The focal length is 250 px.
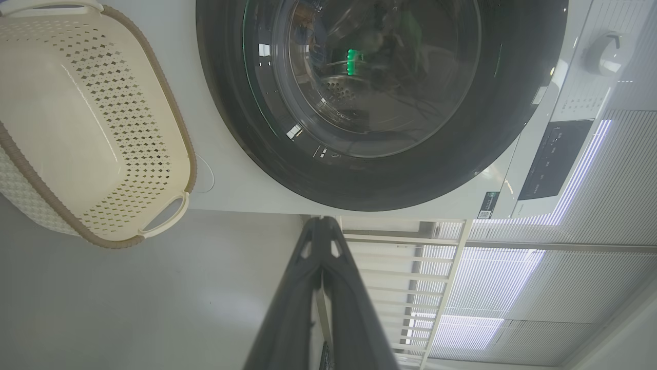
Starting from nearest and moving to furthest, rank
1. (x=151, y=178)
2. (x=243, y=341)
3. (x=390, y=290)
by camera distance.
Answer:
1. (x=151, y=178)
2. (x=243, y=341)
3. (x=390, y=290)

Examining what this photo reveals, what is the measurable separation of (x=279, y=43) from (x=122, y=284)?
509mm

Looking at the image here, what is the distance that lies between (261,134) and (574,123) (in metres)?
0.473

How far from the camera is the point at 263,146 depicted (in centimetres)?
40.0

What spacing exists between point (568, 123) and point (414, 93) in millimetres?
232

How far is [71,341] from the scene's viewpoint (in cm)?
35.3

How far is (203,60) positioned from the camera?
1.147ft

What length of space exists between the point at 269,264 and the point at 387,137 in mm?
911

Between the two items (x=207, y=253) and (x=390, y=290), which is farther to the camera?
(x=390, y=290)

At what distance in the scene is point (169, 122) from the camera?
422 millimetres

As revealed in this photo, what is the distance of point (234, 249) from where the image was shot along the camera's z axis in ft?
2.770

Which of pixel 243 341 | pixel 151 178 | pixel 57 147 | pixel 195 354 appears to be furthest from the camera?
pixel 243 341

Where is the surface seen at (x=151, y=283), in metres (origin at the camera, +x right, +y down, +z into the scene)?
(-0.371, 0.213, 0.508)

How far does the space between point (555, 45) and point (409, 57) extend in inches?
6.67

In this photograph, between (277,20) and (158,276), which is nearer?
(277,20)

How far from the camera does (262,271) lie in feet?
3.460

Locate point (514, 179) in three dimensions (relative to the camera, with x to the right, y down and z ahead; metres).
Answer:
(0.315, -0.005, 0.417)

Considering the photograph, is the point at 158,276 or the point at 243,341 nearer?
the point at 158,276

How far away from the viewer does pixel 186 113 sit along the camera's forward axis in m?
0.442

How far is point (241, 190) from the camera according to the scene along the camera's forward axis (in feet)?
1.716

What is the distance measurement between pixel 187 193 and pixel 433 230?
158.8 centimetres

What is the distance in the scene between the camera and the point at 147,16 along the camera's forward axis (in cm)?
36.1

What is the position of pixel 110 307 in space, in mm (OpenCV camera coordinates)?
(-384, 219, 419)
